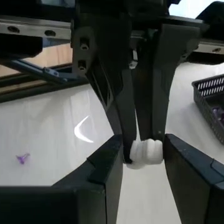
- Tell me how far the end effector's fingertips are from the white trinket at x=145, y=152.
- 0.7 centimeters
